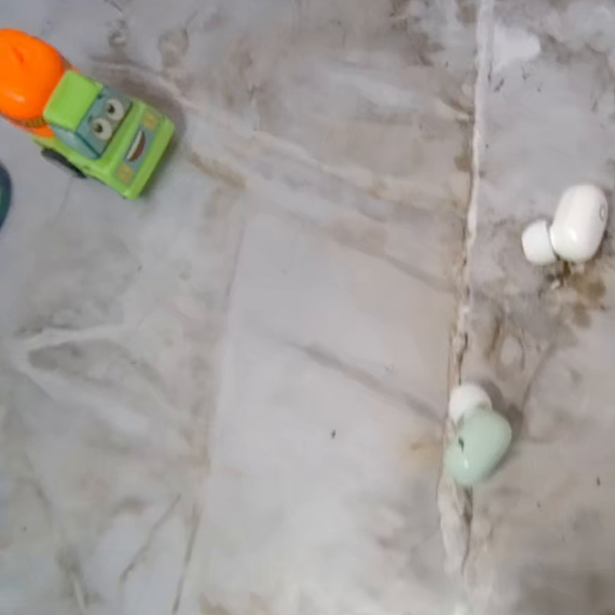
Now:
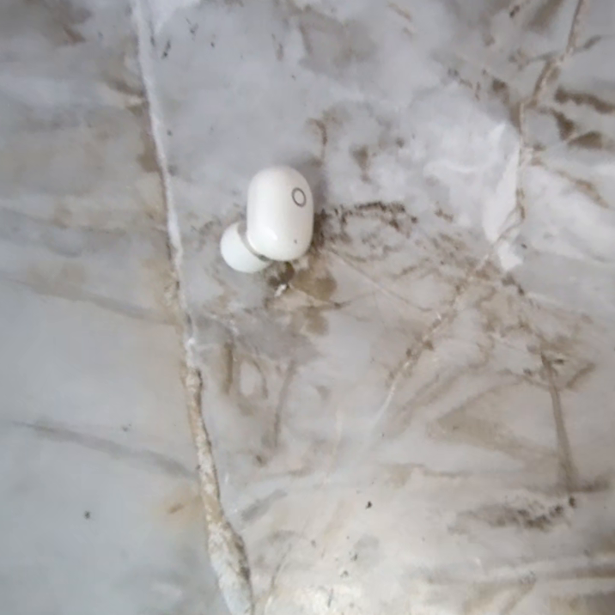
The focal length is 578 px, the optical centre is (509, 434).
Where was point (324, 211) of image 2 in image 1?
[608, 231]
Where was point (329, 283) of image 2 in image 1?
[599, 289]
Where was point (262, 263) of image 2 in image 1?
[552, 258]
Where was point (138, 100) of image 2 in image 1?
[466, 117]
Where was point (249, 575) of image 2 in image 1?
[471, 520]
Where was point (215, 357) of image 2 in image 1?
[483, 327]
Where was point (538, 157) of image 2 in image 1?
out of view
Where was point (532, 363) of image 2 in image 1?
out of view
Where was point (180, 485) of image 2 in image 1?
[426, 427]
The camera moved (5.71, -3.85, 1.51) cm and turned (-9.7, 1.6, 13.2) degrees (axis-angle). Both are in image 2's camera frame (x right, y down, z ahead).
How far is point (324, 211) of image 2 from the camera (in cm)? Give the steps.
In image 1: (608, 231)
Lens distortion: small, but non-square pixels can throw off triangulation
Estimated depth ≈ 15.3 cm
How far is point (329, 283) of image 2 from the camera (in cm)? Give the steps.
In image 1: (599, 289)
Lens distortion: small, but non-square pixels can throw off triangulation
Estimated depth ≈ 15.3 cm
